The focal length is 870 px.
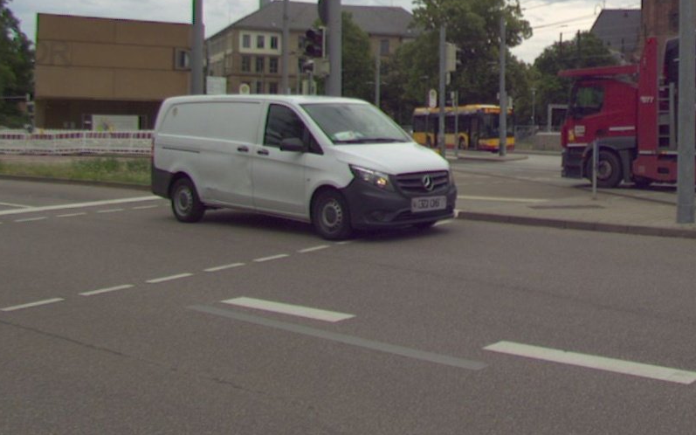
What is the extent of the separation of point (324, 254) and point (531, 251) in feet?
7.96

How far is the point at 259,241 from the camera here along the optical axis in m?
11.8

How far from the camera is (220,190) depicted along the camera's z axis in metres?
13.0

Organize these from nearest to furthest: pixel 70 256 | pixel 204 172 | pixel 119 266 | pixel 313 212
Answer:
pixel 119 266 < pixel 70 256 < pixel 313 212 < pixel 204 172

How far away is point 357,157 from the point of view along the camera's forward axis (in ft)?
38.8

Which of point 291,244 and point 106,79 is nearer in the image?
point 291,244

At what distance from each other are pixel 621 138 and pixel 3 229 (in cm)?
1296

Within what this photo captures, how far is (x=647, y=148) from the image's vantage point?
19.5m

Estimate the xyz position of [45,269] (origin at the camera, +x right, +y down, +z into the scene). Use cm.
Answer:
(-309, 49, 1015)

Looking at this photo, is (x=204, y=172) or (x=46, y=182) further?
(x=46, y=182)

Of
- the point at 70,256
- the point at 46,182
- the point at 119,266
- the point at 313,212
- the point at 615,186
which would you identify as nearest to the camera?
the point at 119,266

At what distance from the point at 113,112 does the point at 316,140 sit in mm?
48935

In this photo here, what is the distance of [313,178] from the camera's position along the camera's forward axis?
11.6 meters

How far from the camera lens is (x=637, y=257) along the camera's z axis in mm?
9557

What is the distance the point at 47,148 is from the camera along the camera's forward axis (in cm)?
4735

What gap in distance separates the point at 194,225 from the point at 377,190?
3.27 m

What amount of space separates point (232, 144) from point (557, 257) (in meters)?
5.29

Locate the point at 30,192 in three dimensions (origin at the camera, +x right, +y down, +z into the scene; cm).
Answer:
(-659, -60, 2046)

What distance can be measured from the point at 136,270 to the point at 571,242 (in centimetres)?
503

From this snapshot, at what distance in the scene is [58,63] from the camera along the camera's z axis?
54.2m

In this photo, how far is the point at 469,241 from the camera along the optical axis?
11109mm

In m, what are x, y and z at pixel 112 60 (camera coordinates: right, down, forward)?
(-13.65, -9.15, 55.01)

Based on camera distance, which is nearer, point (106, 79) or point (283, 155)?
point (283, 155)
